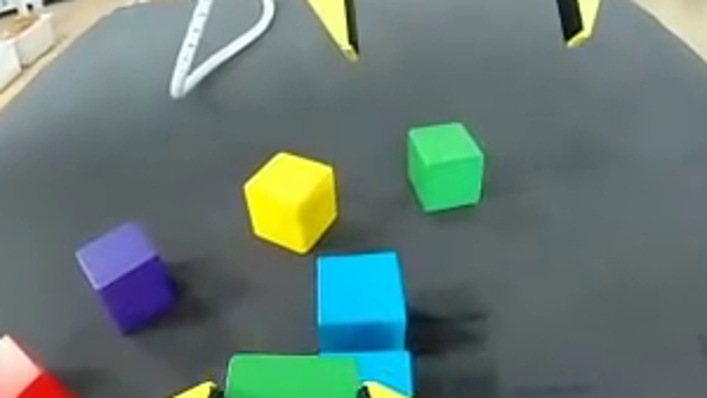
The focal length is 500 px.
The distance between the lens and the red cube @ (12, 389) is 15 cm.
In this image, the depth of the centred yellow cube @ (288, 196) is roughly 22 cm.
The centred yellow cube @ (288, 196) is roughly 4 cm across.
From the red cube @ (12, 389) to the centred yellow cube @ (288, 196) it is 14 cm.
